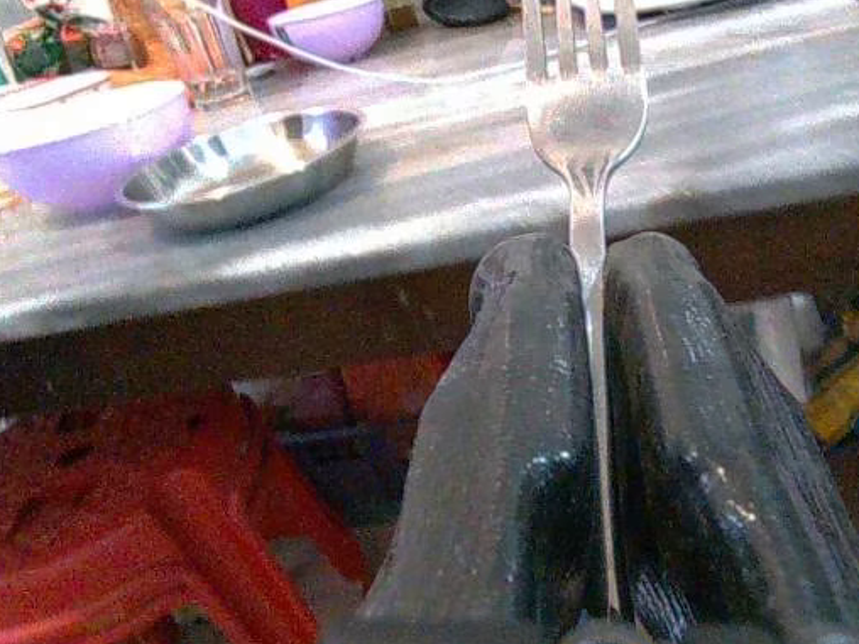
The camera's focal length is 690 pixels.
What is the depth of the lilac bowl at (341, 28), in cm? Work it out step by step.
Real span ≈ 10.9 cm
Edge pixels: (290, 42), (383, 18)
Span in the image = sqrt((383 - 290)^2 + (42 - 18)^2) = 96 px
Distance from the camera = focal length * real span / span in the image = 690 * 10.9 / 96 = 78.3 cm
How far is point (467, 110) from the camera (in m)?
0.517
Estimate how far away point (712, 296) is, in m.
0.080
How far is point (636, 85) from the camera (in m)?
0.125
